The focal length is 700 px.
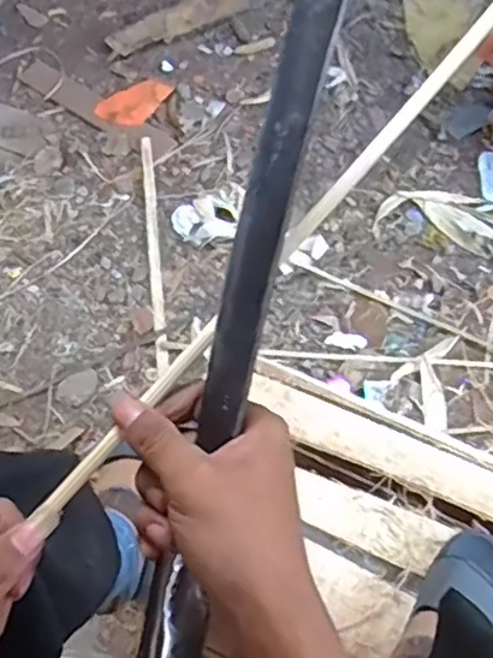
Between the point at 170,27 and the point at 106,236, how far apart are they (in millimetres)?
771

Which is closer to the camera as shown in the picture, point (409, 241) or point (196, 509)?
point (196, 509)

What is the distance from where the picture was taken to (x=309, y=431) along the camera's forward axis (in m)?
0.919

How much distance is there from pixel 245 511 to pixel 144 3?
208.5 centimetres

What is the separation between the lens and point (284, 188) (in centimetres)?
31.1

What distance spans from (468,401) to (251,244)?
3.900 feet

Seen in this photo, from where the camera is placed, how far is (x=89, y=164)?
1.754m

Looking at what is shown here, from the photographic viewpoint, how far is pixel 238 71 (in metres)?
1.943

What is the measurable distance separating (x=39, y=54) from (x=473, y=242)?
1325mm

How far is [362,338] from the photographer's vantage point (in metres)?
1.478

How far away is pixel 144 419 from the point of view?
32.4cm

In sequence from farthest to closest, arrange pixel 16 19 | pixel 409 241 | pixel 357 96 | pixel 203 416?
pixel 16 19, pixel 357 96, pixel 409 241, pixel 203 416

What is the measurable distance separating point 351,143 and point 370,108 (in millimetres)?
133

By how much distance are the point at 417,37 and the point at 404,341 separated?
1120mm

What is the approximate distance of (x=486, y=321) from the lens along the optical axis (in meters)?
1.514

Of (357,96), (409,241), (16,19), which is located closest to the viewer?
(409,241)

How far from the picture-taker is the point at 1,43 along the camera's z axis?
199.9 cm

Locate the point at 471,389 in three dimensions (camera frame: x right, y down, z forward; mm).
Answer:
(459, 121, 1428)

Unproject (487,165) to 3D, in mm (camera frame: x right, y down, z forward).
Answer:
(620, -421, 1770)

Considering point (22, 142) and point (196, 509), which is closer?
point (196, 509)

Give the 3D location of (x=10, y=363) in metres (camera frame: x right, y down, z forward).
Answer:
(-0.493, 0.071, 1.465)

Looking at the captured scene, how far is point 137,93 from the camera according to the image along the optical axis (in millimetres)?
1886
